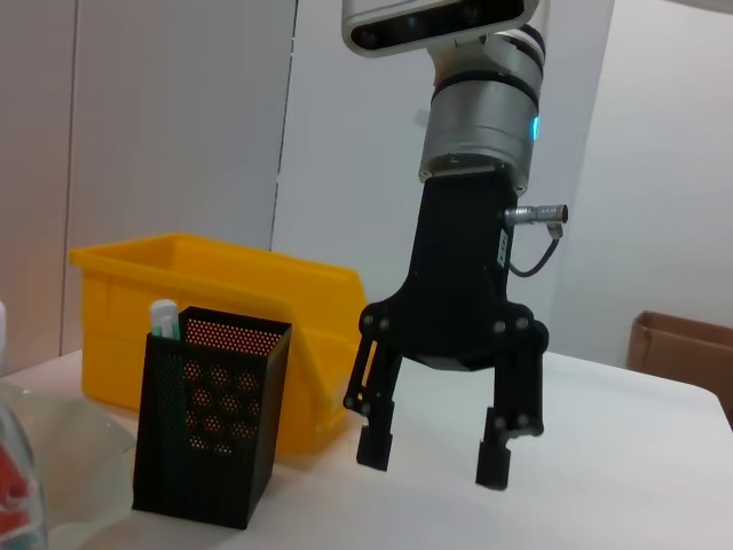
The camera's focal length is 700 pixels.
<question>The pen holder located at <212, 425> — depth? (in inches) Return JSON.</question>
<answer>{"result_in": 15.9}</answer>
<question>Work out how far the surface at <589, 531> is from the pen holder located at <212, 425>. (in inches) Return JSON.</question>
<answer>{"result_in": 10.3}</answer>
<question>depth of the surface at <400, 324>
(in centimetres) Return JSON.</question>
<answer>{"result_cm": 34.3}</answer>
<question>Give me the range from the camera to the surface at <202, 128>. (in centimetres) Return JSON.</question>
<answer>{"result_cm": 78.4}</answer>
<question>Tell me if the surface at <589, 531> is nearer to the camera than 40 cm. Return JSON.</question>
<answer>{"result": false}</answer>
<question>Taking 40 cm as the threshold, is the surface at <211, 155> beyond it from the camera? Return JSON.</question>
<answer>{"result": true}</answer>
